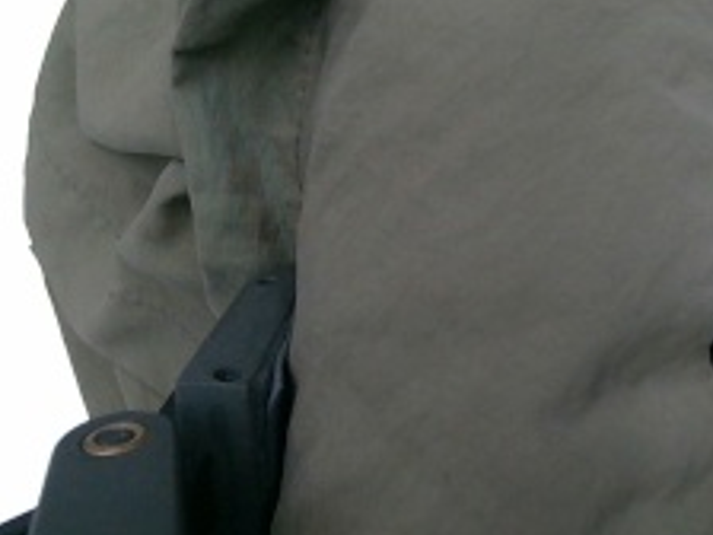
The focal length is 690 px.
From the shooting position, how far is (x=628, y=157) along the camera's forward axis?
0.236 ft

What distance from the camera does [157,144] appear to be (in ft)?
0.39

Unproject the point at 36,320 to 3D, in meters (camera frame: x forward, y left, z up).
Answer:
(0.167, 0.072, -0.012)

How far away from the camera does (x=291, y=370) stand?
0.276ft

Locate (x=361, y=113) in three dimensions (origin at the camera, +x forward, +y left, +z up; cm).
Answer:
(8.3, -0.1, 1.8)

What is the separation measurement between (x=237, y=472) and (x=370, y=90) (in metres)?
0.05

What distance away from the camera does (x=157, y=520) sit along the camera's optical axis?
0.206ft

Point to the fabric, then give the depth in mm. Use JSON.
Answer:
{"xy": [520, 320], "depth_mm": 70}

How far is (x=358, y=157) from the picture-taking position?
0.08 meters

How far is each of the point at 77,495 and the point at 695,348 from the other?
0.211 feet

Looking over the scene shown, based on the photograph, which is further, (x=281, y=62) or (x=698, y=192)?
(x=281, y=62)

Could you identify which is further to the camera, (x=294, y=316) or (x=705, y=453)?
(x=294, y=316)

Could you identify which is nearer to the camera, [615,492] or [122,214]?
[615,492]

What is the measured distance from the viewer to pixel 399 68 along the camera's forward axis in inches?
3.18

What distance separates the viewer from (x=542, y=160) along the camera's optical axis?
0.240 ft

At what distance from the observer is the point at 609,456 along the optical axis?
0.213 feet

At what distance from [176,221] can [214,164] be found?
2.2cm

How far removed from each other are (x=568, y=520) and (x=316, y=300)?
0.04 metres
